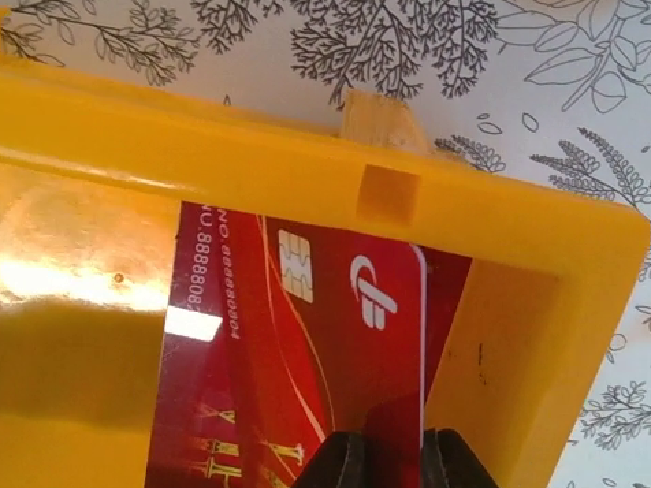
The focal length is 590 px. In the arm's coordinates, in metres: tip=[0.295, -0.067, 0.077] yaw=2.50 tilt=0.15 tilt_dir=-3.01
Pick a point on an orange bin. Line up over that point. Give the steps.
Orange bin: pixel (12, 110)
Spot straight below the gripper: (401, 459)
Offset right in the picture ≈ -0.044 m
Offset up in the picture ≈ 0.057 m
Picture right, in the arm's axes = (cos(yaw), sin(yaw)) = (cos(2.50), sin(2.50)) = (-0.801, 0.598)
Picture up, in the arm's axes = (-sin(yaw), cos(yaw)) = (-0.598, -0.801)
Move = offset right · picture right + offset up · picture up = -0.044 · (-0.801, 0.598) + 0.057 · (-0.598, -0.801) = (0.001, -0.072) m
Goal = tip + move = (0.295, -0.067) + (0.001, -0.072) = (0.296, -0.139) m
Distance to move = √(0.001² + (-0.072)²) = 0.072 m
Lined up before moving (within 0.02 m)? 0.072 ≥ 0.02, so no
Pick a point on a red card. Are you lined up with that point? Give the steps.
Red card: pixel (286, 369)
Spot straight below the gripper: (401, 459)
Offset right in the picture ≈ -0.019 m
Offset up in the picture ≈ 0.007 m
Picture right, in the arm's axes = (cos(yaw), sin(yaw)) = (cos(2.50), sin(2.50)) = (-0.801, 0.598)
Picture up, in the arm's axes = (-sin(yaw), cos(yaw)) = (-0.598, -0.801)
Move = offset right · picture right + offset up · picture up = -0.019 · (-0.801, 0.598) + 0.007 · (-0.598, -0.801) = (0.011, -0.017) m
Goal = tip + move = (0.295, -0.067) + (0.011, -0.017) = (0.306, -0.084) m
Distance to move = √(0.011² + (-0.017)²) = 0.02025 m
Lined up (within 0.02 m)? 0.02025 ≥ 0.02, so no
